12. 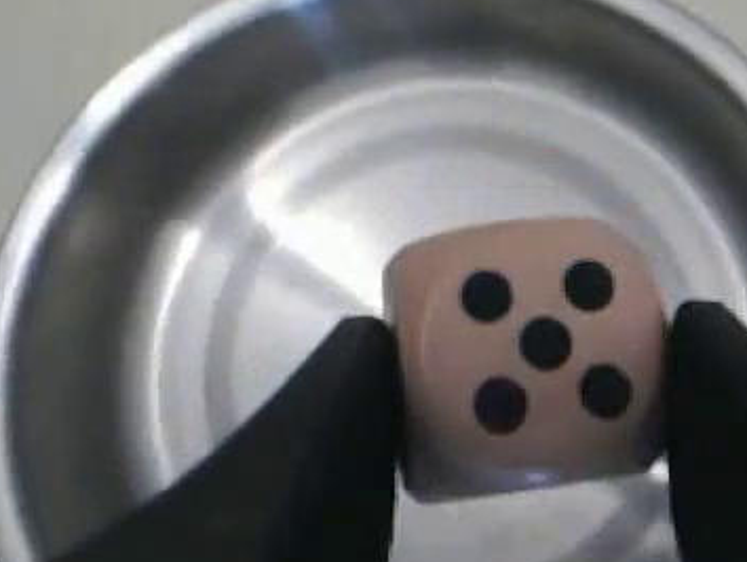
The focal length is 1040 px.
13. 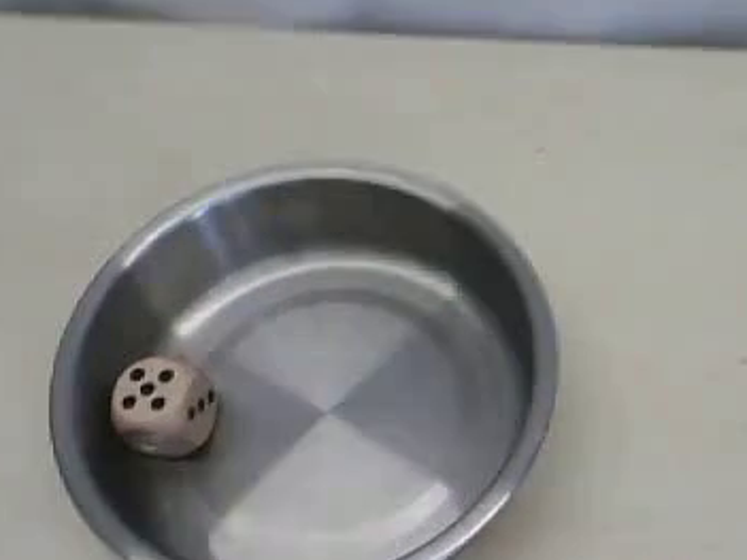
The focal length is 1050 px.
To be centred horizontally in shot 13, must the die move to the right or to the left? Right
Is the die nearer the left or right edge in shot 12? Right
